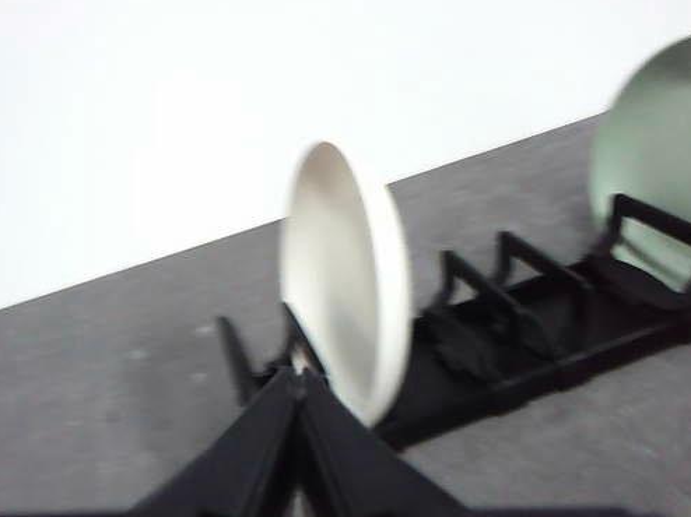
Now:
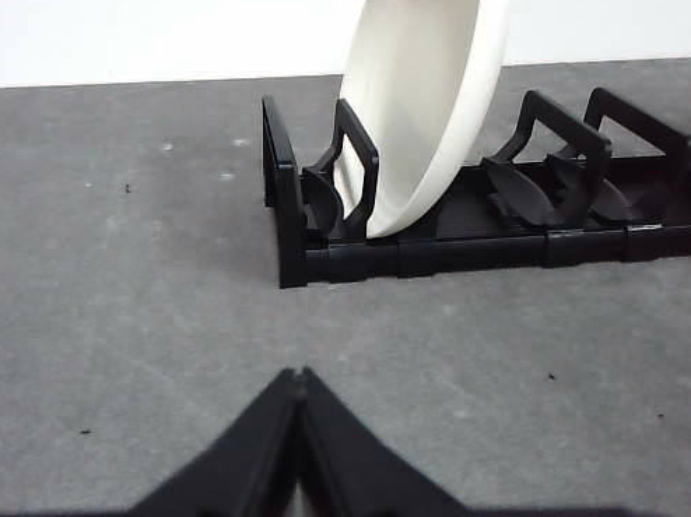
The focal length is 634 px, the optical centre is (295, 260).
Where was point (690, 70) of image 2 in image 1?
[584, 137]
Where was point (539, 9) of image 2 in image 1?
[436, 119]
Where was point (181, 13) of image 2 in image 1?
[120, 210]
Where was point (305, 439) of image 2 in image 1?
on the gripper
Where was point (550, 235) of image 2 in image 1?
[493, 388]
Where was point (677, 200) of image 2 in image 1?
[596, 308]
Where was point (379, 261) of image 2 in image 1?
hidden
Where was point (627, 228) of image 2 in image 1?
[556, 362]
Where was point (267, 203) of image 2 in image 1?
[241, 403]
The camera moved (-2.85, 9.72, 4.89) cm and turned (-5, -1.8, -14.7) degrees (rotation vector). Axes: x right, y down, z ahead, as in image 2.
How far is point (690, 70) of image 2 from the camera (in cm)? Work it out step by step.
Same point in image 1: (584, 137)
Lens distortion: small
Without the rotation = (584, 137) rotated by (5, 1.8, 14.7) degrees = (643, 160)
Disparity in y = 160 − 70 = 90 px
Pixels from centre = 160 − 260 = -100 px
Depth = (focal length × move down − pixels from centre × move ahead) / disparity = (634 × 9.72 − (-100) × 4.89) / 90 = (6162.48 − (-489)) / 90 = 6651.48 / 90 = 73.9 cm
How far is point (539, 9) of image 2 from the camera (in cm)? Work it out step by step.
Same point in image 1: (436, 119)
Lens distortion: small
Without the rotation = (436, 119) rotated by (5, 1.8, 14.7) degrees = (499, 103)
Disparity in y = 103 − 9 = 94 px
Pixels from centre = 103 − 260 = -157 px
Depth = (focal length × move down − pixels from centre × move ahead) / disparity = (634 × 9.72 − (-157) × 4.89) / 94 = (6162.48 − (-767.73)) / 94 = 6930.21 / 94 = 73.7 cm
